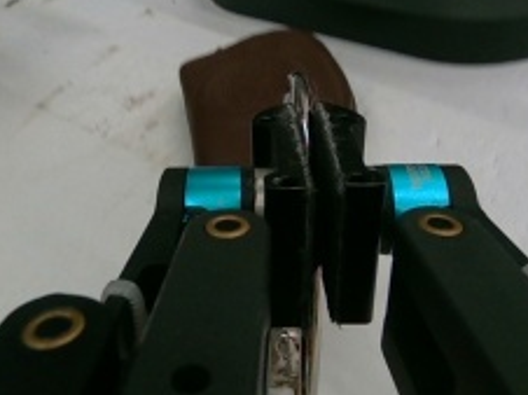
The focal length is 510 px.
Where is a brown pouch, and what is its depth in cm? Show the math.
Pixel: (234, 80)
Opposite edges: (190, 124), (338, 67)
Size in pixels = sqrt((338 - 190)**2 + (124 - 67)**2) = 159 px
Physical size ~ 8.2 cm
Depth = focal length * physical size / size in pixels = 510 * 8.2 / 159 = 26.3 cm
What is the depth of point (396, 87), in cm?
28.4
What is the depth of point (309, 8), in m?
0.321
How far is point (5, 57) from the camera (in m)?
0.411
